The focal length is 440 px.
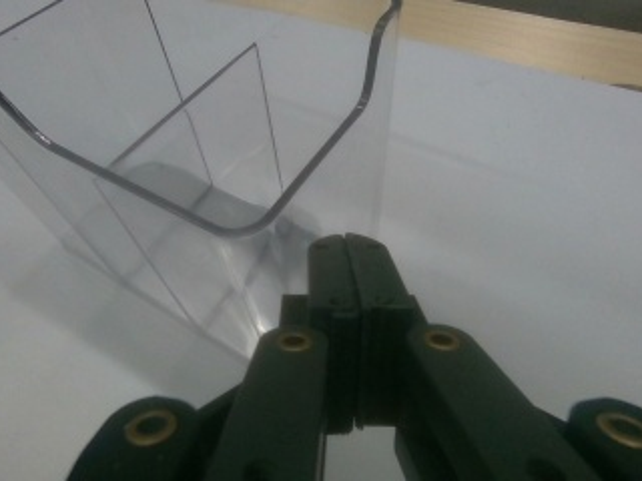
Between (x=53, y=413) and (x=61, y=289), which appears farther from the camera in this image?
(x=61, y=289)

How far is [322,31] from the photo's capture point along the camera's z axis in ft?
0.912

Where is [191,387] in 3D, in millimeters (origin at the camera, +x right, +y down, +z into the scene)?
(-44, 51, 148)

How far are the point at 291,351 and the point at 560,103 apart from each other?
0.221 m

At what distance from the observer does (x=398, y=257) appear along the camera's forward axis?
0.175 m

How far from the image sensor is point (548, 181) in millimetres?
195

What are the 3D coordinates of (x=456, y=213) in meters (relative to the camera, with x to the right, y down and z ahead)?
(0.057, -0.012, 0.187)

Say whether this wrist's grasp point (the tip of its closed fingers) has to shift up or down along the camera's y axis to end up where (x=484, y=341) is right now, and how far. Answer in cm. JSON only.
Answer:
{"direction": "down", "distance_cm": 2.9}

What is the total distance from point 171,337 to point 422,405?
0.118 metres

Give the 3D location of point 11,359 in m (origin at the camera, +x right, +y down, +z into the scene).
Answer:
(-0.115, 0.044, 0.157)

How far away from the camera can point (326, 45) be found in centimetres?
26.8

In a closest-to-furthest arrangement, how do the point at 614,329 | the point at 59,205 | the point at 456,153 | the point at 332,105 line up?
1. the point at 59,205
2. the point at 614,329
3. the point at 456,153
4. the point at 332,105

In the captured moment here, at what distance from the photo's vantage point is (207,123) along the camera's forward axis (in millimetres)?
228

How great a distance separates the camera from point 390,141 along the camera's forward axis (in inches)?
8.47

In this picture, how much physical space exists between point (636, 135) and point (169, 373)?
0.231 metres

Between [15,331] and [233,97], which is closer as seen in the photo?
[15,331]

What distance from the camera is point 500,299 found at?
16.3 cm

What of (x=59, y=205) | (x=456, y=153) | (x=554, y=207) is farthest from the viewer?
(x=456, y=153)

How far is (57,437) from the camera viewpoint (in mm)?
140

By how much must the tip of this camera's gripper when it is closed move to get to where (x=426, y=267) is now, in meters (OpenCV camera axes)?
(0.036, 0.004, 0.059)

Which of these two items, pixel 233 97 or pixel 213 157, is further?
pixel 233 97

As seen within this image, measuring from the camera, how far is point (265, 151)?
0.706 ft

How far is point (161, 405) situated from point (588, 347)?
0.147m

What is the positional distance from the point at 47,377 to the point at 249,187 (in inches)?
4.34

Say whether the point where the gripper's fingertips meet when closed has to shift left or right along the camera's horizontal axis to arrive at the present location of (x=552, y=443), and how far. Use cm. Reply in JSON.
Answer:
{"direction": "right", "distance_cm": 2.2}

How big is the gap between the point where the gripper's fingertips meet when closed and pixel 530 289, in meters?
0.090
